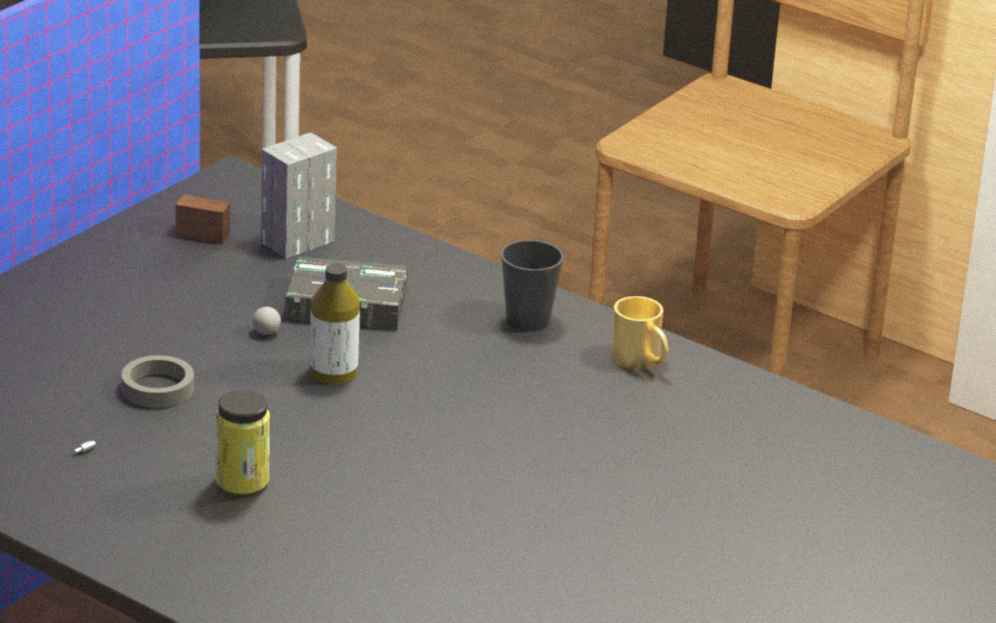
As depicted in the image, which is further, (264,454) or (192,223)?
(192,223)

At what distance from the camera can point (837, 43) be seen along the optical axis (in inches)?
213.37

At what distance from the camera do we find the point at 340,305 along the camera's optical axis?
13.303 ft

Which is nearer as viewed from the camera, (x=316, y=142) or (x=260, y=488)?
(x=260, y=488)

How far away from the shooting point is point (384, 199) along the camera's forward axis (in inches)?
236.35

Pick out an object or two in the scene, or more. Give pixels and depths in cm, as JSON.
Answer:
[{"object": "box", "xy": [363, 279], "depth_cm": 428.7}, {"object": "bottle", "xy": [334, 329], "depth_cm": 406.6}]

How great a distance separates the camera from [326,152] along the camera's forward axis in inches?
172.27

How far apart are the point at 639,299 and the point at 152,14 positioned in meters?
0.913

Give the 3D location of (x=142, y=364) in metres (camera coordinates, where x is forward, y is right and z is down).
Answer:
(4.093, -0.490, 0.073)

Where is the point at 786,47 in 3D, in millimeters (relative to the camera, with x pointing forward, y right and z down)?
(5492, 533, -489)

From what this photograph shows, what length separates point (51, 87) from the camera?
440.1cm

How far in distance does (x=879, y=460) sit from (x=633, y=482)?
1.131ft

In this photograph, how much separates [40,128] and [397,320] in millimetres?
631

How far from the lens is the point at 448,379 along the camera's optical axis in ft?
13.566

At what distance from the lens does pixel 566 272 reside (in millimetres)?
5776

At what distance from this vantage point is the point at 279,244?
14.475 ft

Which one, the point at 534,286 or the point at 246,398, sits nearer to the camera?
the point at 246,398

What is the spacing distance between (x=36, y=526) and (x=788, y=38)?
2.185m
